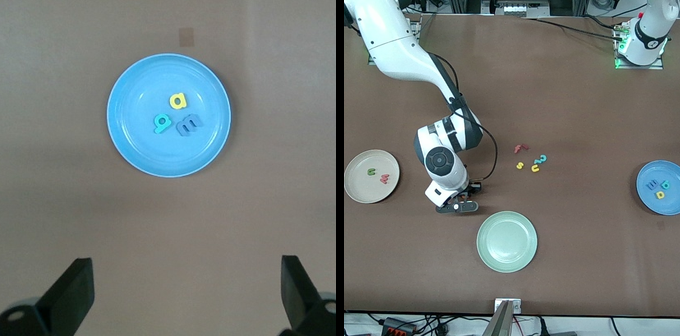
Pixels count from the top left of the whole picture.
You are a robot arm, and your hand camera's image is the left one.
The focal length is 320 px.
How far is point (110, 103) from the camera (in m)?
0.504
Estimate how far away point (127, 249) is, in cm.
56.5
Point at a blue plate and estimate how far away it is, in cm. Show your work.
Location: (133, 147)
Opposite edges: (107, 115), (231, 115)
Span in pixels = 231 - 107 = 124 px
Actual span: about 19.9 cm
Distance = focal length * actual span / span in pixels = 320 * 19.9 / 124 = 51.4 cm
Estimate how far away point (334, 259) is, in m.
0.576
